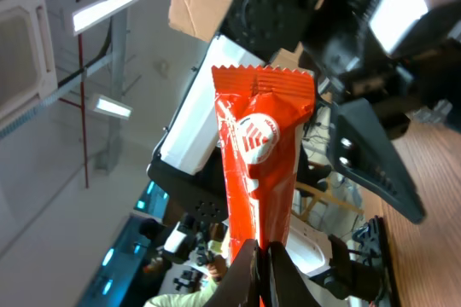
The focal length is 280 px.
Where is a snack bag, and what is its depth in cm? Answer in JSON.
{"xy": [265, 99], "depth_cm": 8.0}
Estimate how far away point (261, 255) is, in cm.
8.6
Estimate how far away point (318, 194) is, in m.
2.480
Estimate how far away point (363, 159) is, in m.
0.190
